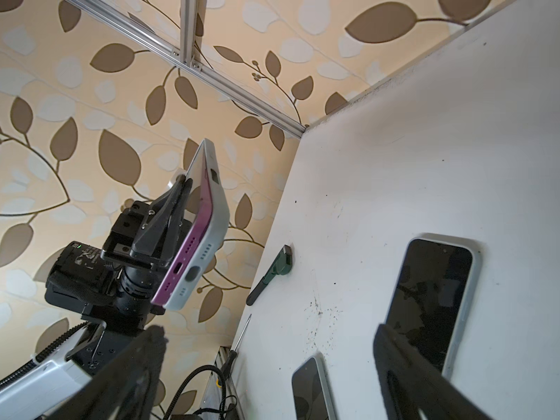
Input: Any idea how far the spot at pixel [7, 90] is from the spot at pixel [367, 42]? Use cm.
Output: Approx. 84.4 centimeters.
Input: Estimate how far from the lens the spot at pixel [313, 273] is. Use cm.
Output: Approx. 46.9 centimeters.
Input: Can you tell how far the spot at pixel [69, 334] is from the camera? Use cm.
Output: Approx. 30.9 centimeters.
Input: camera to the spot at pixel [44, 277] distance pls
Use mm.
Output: Approx. 571 millimeters.
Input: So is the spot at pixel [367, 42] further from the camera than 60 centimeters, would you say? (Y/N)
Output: N.
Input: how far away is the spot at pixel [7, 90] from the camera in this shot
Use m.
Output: Approx. 0.538 meters.
